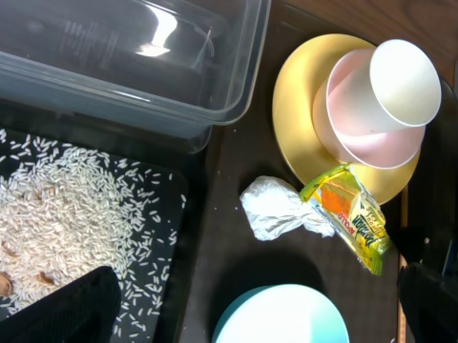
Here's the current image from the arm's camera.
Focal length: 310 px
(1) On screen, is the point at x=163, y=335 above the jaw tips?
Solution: No
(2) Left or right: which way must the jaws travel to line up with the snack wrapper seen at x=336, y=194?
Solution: right
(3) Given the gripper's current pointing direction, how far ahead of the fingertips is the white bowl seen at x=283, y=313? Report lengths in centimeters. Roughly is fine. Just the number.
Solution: 12
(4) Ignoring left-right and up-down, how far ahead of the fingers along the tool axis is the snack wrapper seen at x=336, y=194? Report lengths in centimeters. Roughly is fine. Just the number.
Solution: 17
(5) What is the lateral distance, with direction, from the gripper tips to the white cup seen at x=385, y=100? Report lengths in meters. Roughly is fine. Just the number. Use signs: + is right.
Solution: +0.10
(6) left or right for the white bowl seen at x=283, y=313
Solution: right
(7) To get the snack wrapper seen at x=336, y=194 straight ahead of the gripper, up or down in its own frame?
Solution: down
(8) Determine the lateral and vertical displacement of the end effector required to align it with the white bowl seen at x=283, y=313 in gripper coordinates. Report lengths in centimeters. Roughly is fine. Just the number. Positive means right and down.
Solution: +2, +16
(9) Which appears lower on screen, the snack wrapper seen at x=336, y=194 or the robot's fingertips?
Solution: The robot's fingertips
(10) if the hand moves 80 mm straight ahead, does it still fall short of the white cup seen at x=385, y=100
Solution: Yes
